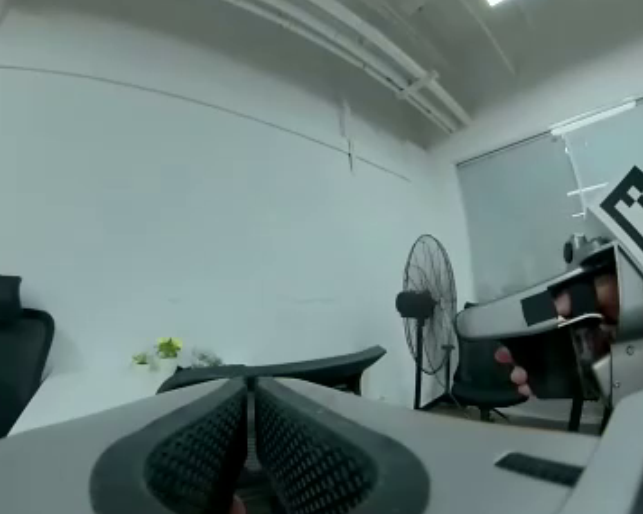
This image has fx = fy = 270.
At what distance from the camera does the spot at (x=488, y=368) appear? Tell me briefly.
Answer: 2.32 metres, roughly.
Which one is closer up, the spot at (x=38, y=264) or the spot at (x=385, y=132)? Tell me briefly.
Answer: The spot at (x=38, y=264) is nearer the lens.
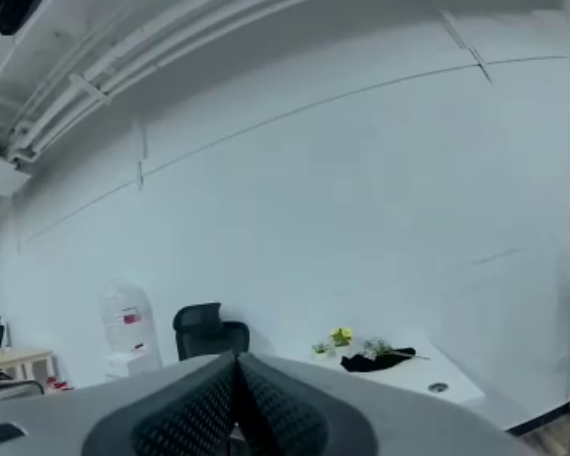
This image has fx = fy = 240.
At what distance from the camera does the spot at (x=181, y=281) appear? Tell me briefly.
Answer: 1.64 metres, roughly.
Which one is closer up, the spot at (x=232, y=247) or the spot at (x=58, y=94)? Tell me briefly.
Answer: The spot at (x=232, y=247) is nearer the lens.
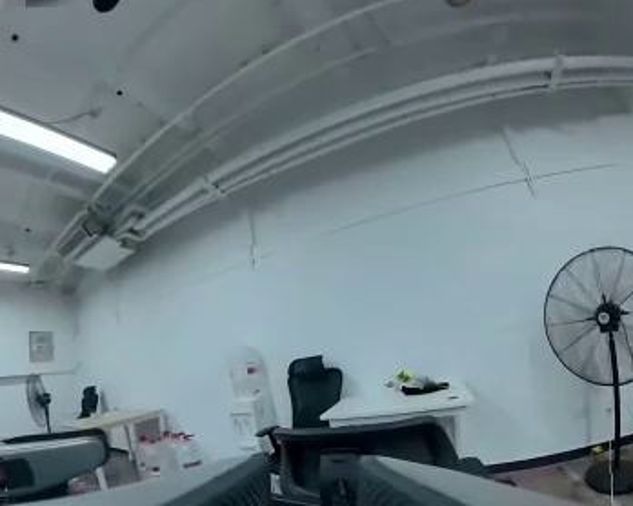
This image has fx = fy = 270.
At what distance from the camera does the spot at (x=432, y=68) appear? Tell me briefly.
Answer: 2.74 metres, roughly.
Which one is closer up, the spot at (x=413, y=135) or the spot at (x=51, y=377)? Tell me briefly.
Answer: The spot at (x=413, y=135) is nearer the lens.
